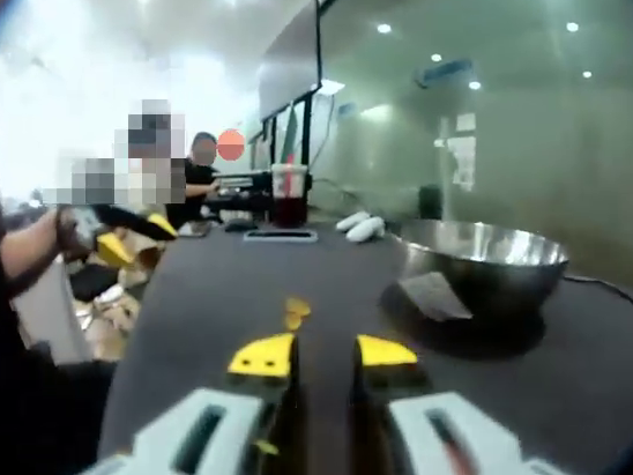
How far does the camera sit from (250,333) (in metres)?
0.201

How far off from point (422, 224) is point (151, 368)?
0.321m

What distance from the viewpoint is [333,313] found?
0.796 ft

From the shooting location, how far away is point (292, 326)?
21.6 cm

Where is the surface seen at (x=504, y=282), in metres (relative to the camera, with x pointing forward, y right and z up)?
(0.124, 0.124, -0.032)

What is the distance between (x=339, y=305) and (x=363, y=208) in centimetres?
86.0

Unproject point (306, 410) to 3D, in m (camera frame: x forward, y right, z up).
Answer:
(0.121, -0.007, -0.106)

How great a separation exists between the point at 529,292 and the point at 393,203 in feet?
2.624

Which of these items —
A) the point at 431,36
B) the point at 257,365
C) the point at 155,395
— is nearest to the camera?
the point at 257,365

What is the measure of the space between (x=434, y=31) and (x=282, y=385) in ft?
3.123

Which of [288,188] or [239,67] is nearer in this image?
[288,188]

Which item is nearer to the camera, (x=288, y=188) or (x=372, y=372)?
(x=372, y=372)

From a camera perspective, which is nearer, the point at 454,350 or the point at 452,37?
the point at 454,350

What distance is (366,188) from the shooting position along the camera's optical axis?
1.036 meters

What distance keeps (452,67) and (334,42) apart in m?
0.938

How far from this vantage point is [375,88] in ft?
2.864

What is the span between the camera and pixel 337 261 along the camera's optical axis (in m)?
0.409

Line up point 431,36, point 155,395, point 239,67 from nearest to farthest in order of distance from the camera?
1. point 155,395
2. point 431,36
3. point 239,67

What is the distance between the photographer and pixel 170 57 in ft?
6.383

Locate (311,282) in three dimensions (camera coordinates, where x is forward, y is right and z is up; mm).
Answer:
(321, -7, -60)

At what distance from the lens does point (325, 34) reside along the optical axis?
3.919 feet

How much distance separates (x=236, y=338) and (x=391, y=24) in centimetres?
115.9

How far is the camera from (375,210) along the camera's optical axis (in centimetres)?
99.2
